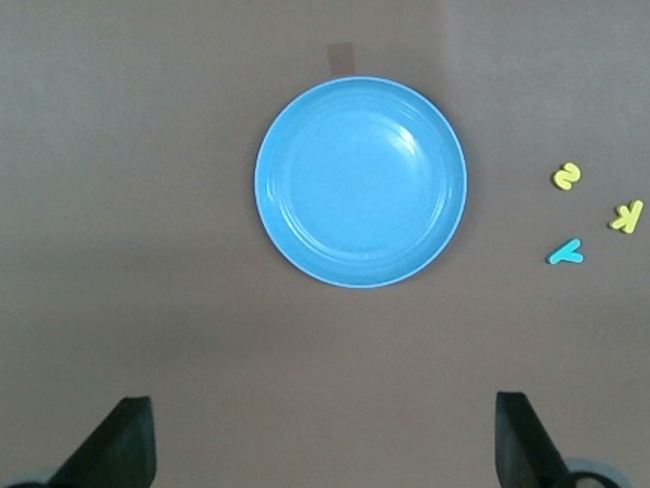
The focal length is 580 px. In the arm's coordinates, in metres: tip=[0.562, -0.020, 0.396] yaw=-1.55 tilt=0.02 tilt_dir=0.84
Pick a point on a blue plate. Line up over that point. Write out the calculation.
Blue plate: at (360, 184)
Going straight down, the gripper lands at: (359, 220)
Gap right in the image ≈ 0.002 m
Gap up in the image ≈ 0.035 m
Image right, in the arm's axes = (cos(yaw), sin(yaw)) = (cos(-1.55), sin(-1.55)) = (0.021, -1.000)
Image up, in the arm's axes = (-sin(yaw), cos(yaw)) = (1.000, 0.021)
Move = gap right · image right + gap up · image up = 0.002 · (0.021, -1.000) + 0.035 · (1.000, 0.021) = (0.035, -0.001) m
New position = tip + move = (0.562, -0.020) + (0.035, -0.001) = (0.597, -0.021) m
Distance to move = √(0.035² + (-0.001)²) = 0.035 m
Lined up already (within 0.02 m)? 0.035 ≥ 0.02, so no
